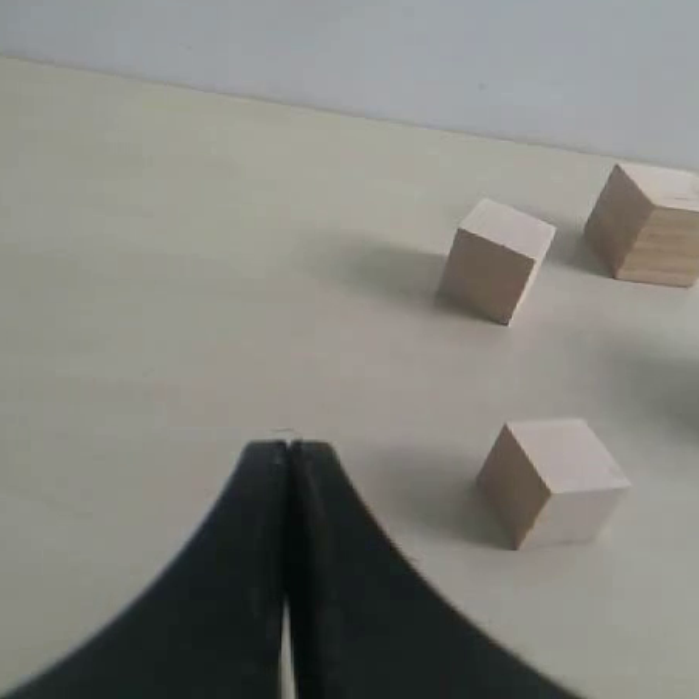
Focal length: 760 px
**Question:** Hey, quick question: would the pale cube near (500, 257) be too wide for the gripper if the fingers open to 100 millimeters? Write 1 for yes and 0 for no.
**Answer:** 0

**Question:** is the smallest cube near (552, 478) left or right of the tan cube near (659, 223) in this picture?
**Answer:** Left

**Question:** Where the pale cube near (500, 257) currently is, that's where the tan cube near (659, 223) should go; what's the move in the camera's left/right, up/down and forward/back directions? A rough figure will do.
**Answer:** Left: 120 millimeters / down: 25 millimeters / back: 62 millimeters

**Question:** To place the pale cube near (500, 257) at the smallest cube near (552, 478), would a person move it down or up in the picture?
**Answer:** Down

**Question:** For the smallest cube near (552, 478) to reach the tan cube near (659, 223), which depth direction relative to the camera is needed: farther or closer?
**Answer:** Farther

